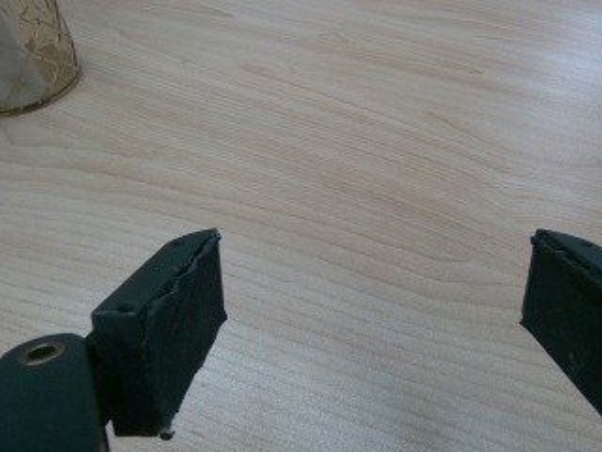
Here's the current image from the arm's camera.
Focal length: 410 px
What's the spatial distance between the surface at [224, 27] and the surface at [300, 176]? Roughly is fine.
147 mm
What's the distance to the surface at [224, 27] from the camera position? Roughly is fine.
I'd say 282 mm.
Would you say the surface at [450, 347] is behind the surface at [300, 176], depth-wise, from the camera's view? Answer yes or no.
no
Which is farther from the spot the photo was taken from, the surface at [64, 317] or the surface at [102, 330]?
I think the surface at [64, 317].
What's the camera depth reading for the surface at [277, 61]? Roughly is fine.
258 mm or so.
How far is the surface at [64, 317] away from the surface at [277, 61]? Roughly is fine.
185 mm
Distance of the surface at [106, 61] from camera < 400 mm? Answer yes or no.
yes
